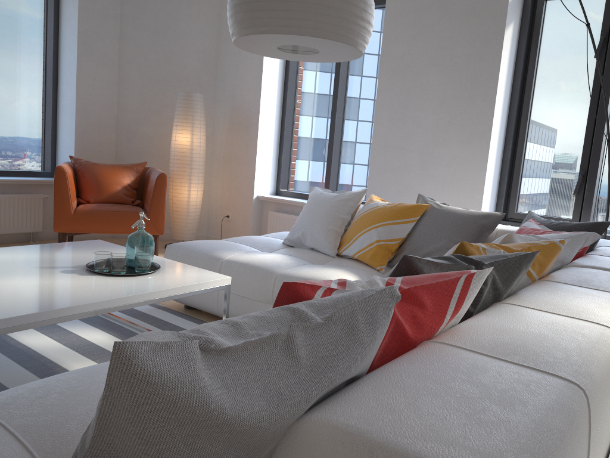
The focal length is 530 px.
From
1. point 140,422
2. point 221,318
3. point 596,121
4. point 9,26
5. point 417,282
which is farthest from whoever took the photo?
point 9,26

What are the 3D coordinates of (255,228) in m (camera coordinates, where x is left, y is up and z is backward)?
(0.51, 0.00, -5.44)

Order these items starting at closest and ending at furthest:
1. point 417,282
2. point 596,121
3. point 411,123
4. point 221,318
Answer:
point 417,282 < point 221,318 < point 596,121 < point 411,123

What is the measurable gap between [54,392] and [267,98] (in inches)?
172

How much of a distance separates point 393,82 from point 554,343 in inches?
144

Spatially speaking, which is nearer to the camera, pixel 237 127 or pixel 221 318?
pixel 221 318

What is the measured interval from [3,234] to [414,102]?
153 inches

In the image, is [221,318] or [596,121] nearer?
[221,318]

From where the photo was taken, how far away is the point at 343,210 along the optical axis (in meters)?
3.38

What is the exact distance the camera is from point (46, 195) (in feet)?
16.7

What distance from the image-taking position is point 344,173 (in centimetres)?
522

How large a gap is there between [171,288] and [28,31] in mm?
4198

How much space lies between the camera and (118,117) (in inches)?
216

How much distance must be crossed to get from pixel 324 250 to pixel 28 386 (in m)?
2.20

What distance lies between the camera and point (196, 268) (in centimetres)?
260

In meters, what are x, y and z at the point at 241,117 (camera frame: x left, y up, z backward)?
(0.65, 1.14, -5.37)

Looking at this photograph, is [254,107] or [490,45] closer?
[490,45]

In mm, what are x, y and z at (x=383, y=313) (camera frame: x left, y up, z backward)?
(-120, -130, -811)

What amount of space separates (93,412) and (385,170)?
357 cm

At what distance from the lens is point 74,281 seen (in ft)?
7.09

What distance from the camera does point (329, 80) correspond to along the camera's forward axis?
207 inches

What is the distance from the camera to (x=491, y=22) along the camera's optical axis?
384cm

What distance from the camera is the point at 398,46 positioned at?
429 cm
